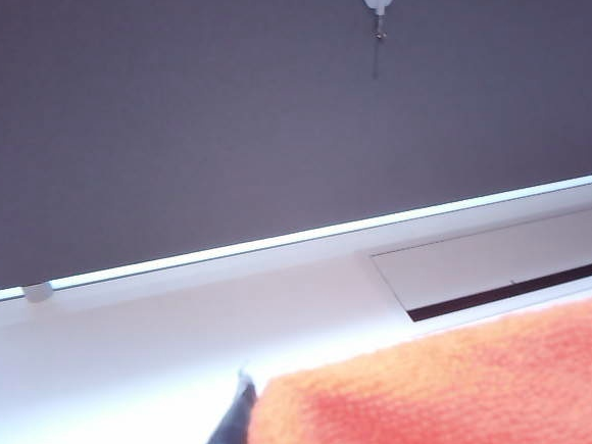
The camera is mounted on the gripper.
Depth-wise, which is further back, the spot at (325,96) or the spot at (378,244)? The spot at (378,244)
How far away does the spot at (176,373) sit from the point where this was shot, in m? 0.372 m
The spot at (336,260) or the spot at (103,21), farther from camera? The spot at (336,260)
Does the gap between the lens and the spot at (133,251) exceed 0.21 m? Yes
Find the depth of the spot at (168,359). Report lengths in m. 0.382 m
